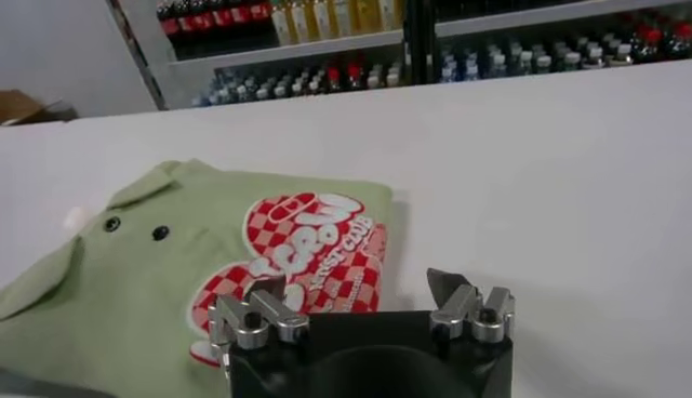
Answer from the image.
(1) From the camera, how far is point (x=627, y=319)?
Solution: about 8.2 in
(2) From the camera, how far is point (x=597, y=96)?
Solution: about 16.6 in
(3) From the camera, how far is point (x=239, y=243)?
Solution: about 11.7 in
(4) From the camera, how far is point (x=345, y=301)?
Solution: about 9.0 in
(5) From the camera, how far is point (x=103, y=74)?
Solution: about 85.7 in
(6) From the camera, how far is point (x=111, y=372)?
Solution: about 9.3 in
